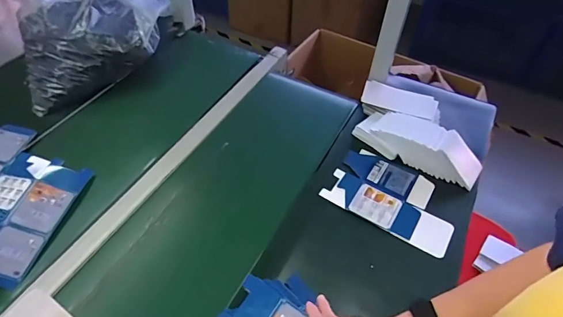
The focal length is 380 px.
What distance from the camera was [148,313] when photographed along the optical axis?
64.1 cm

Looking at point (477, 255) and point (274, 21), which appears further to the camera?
point (274, 21)

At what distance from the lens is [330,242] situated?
65.4 cm

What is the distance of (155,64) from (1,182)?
48.5 cm

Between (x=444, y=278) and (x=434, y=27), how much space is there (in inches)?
65.73

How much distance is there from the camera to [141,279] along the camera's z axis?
0.65 meters

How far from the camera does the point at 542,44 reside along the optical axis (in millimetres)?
1771

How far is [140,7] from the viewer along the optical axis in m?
0.89

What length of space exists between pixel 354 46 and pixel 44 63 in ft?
3.34

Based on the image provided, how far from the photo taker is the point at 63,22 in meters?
0.80

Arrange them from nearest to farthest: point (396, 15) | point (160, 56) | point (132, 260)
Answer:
point (132, 260) < point (396, 15) < point (160, 56)

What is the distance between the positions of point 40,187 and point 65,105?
23.2 centimetres

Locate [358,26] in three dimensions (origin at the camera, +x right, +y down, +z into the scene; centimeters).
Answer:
(40.3, -69.1, 197.6)

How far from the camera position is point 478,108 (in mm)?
883

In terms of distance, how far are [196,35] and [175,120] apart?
244 mm

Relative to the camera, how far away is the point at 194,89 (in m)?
1.10

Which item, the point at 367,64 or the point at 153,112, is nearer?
the point at 153,112

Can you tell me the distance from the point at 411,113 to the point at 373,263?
346 millimetres

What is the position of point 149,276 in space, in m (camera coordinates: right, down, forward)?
(-0.230, 0.205, 0.657)

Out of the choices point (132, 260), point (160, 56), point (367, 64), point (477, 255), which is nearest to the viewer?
point (132, 260)

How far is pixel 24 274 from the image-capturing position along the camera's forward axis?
1.942 feet

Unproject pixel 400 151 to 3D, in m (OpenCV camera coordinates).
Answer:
(0.241, -0.013, 0.763)

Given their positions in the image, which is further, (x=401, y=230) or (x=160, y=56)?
(x=160, y=56)
